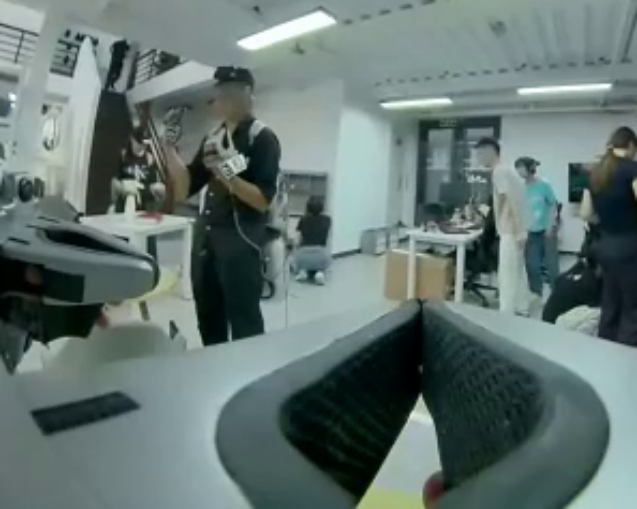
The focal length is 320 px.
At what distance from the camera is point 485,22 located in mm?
2275

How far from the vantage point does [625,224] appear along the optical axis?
50.03 inches

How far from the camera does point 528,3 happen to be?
1.638 meters

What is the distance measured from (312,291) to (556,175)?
3.995 metres

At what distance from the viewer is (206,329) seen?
1839 mm

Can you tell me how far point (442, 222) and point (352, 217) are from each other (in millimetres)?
2199

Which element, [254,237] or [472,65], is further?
[472,65]

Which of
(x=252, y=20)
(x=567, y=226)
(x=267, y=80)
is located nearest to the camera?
(x=252, y=20)

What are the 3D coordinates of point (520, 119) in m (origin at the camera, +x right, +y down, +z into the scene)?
(3.197, -2.063, 4.195)

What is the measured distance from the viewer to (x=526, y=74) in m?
3.177

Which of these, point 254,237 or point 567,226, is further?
point 567,226

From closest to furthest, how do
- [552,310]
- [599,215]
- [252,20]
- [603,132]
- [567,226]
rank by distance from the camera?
[599,215] → [552,310] → [252,20] → [603,132] → [567,226]

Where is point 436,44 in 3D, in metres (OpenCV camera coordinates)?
(1.235, -2.344, 2.956)

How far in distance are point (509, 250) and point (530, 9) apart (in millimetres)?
2229

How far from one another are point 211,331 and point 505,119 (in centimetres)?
501.0

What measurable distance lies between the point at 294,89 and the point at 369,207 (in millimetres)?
2343

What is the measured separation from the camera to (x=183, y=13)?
9.612 feet

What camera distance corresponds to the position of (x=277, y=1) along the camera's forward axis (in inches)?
100.76

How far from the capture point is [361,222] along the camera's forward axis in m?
5.393

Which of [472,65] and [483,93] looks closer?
[472,65]

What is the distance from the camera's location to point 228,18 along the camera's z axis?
293.0 centimetres

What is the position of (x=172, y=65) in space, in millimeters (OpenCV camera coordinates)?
(-2953, -3241, 5507)

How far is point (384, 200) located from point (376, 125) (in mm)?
1375
